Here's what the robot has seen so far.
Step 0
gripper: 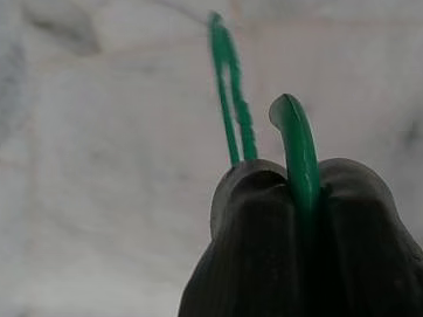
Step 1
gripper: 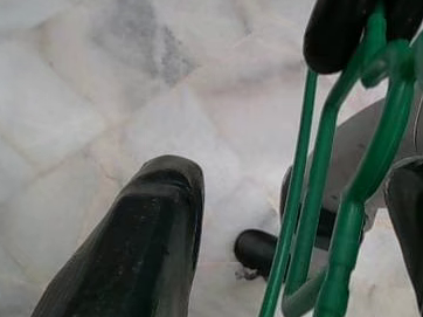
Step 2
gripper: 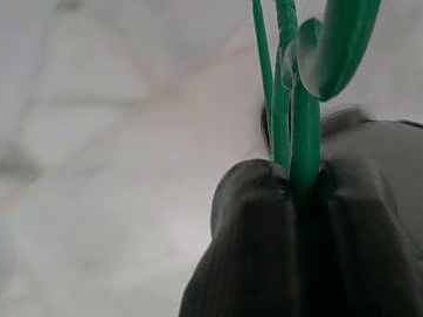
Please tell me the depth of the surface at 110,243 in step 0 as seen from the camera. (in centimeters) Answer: It's 65.7 cm away.
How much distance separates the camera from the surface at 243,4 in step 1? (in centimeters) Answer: 99.5 cm, roughly.
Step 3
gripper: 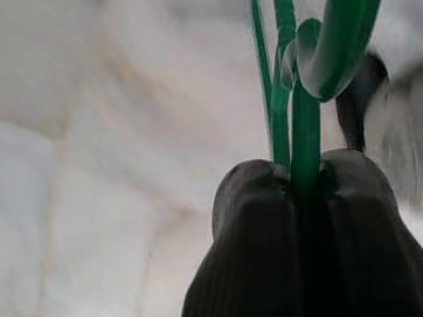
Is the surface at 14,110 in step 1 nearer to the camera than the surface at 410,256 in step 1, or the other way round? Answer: That would be the surface at 410,256 in step 1.
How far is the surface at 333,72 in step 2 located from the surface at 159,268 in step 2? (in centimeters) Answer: I get 63.6 cm.
